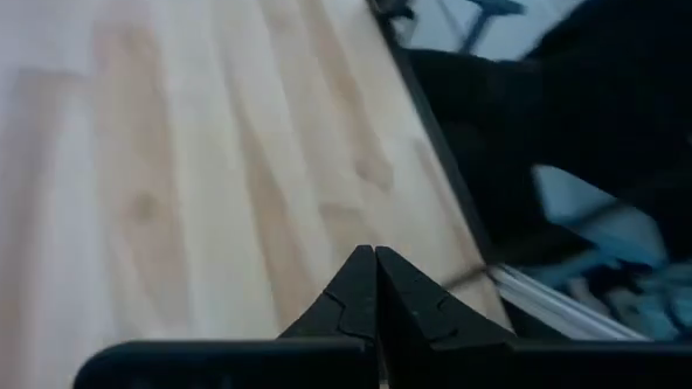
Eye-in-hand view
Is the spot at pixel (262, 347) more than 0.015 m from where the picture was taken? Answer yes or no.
Yes

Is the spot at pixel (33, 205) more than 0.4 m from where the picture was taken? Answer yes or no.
No

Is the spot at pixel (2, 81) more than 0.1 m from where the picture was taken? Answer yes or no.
Yes

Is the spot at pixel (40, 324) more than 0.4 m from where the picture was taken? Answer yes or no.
No

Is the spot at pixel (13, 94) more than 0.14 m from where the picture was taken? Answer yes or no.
Yes

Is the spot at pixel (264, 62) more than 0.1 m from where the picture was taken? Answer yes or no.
Yes

